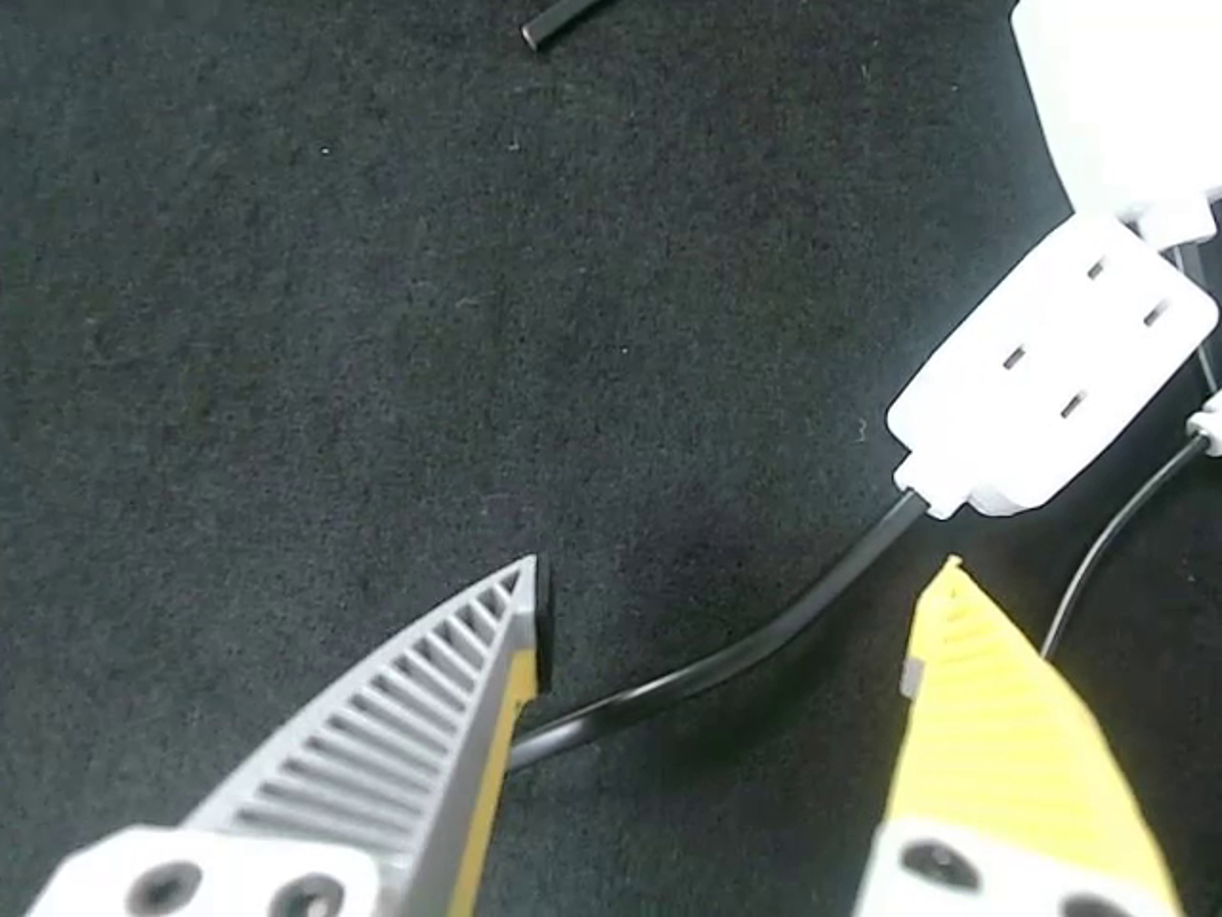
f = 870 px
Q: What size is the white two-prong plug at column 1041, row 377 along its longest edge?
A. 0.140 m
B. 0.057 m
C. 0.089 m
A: B
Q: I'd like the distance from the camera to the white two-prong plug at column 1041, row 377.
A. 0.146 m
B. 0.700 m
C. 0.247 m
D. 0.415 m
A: A
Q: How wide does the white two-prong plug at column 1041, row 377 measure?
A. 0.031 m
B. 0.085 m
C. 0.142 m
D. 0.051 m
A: A
